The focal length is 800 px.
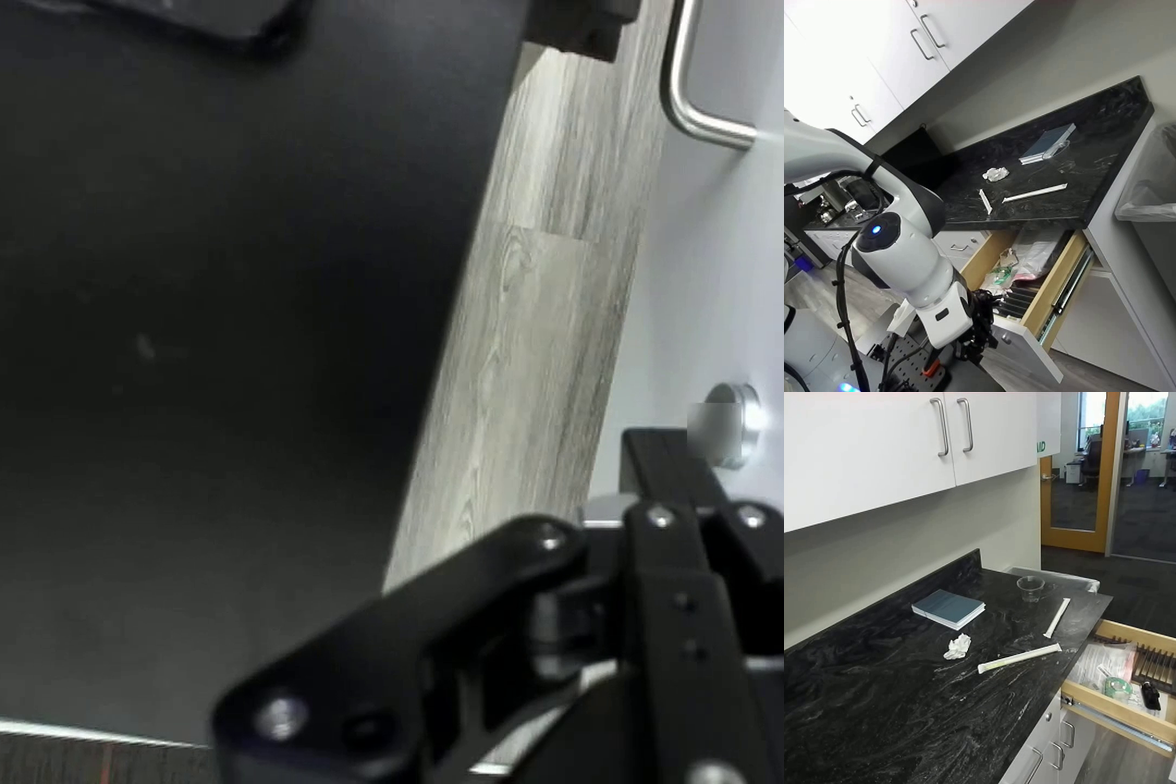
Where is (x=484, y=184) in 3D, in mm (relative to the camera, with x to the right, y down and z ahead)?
(21, -45, 174)

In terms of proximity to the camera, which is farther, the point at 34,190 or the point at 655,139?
the point at 655,139

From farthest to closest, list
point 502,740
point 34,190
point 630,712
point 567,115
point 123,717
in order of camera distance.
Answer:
point 567,115 → point 123,717 → point 34,190 → point 502,740 → point 630,712

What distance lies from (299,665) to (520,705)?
38mm

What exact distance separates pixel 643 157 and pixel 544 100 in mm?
139

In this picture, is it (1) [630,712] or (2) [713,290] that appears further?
(2) [713,290]

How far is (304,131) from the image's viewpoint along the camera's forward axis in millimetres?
171

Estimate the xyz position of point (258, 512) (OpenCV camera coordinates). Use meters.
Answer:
(-0.030, 0.027, 0.186)

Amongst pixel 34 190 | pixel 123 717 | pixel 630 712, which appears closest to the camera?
pixel 630 712

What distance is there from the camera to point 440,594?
0.106 metres

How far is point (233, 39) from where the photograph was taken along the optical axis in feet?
0.541

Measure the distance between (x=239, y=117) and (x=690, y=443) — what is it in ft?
0.369

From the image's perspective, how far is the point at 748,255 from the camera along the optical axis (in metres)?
0.216

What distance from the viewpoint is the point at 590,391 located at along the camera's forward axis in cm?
99.3

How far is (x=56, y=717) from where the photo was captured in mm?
194

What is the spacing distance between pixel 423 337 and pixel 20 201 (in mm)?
85

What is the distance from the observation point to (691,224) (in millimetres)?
267

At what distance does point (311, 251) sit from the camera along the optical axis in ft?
0.576

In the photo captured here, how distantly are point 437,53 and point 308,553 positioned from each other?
113 mm

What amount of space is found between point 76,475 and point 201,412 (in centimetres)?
2.9

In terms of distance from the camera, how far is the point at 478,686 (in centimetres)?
10.8

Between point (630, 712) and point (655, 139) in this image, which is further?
point (655, 139)

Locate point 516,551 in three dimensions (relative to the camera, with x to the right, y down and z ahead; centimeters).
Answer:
(1.8, 2.3, 11.4)
